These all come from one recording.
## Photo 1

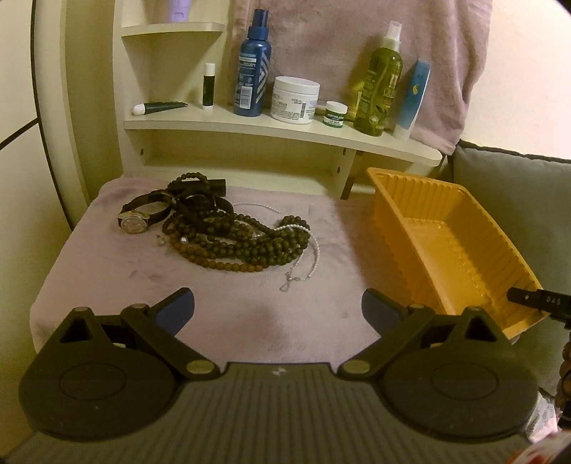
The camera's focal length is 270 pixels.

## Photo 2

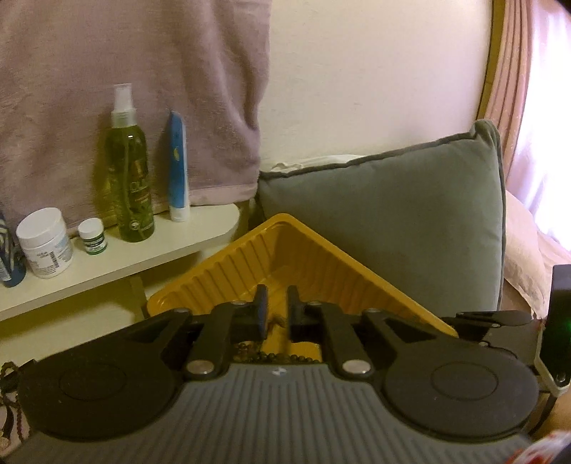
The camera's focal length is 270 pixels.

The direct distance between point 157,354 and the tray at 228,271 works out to 25.6 cm.
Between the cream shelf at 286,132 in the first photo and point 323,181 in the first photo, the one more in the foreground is the cream shelf at 286,132 in the first photo.
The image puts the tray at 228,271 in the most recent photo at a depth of 31.6 cm.
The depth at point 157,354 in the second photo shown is 6.2 cm.
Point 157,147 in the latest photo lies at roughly 28.7 cm from the camera.
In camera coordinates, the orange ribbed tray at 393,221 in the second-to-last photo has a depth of 28.5 cm.
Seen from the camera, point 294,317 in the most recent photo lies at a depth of 10.1 cm.
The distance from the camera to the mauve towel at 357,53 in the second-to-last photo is 31.5 cm.
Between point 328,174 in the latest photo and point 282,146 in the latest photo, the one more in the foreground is point 328,174 in the latest photo.
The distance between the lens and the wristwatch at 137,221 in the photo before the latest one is 26.1 cm.
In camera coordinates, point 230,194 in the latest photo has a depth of 38.4 cm.
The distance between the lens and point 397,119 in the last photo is 67.7 cm.
